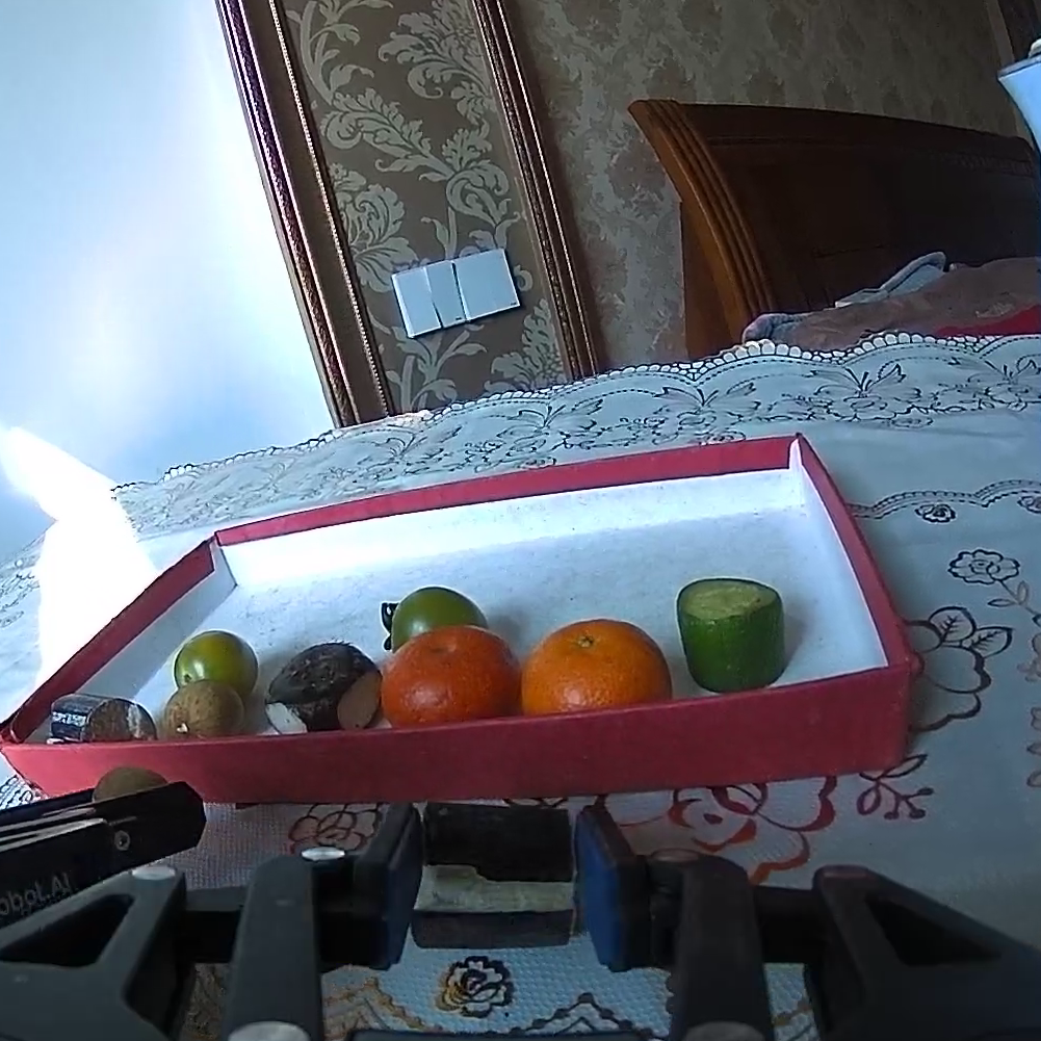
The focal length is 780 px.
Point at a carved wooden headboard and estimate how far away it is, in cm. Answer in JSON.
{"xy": [805, 209], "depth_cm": 115.2}
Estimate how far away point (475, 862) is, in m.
0.134
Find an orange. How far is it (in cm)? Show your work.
Position in the image: (591, 665)
Opposite edges: (522, 672), (663, 656)
Size in pixels = √((663 − 522)² + (672 − 656)²) = 142 px
True size ≈ 4.0 cm
Depth = focal length × true size / size in pixels = 780 × 4.0 / 142 = 22.0 cm
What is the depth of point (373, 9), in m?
0.774
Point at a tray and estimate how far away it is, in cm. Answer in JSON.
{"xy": [550, 547], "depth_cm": 35.5}
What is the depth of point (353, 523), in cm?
38.8
